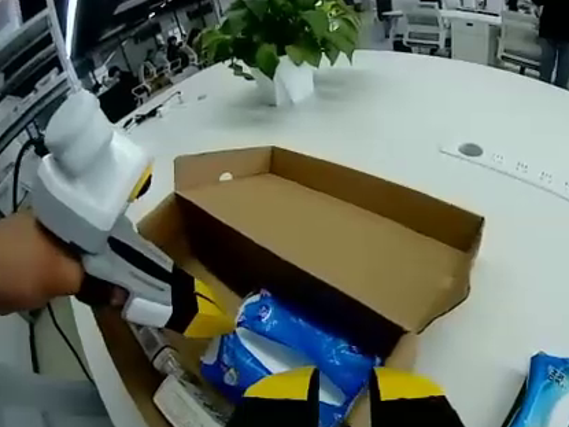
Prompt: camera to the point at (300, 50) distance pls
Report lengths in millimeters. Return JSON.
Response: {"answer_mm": 532}

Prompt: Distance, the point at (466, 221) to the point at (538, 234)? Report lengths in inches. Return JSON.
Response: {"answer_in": 4.5}

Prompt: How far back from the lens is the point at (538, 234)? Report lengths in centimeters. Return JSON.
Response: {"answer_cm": 23.4}

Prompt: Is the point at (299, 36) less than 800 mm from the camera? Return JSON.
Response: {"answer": true}

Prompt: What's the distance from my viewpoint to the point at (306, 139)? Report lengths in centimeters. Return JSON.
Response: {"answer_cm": 51.5}

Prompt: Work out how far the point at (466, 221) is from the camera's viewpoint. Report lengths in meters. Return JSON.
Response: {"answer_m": 0.235}

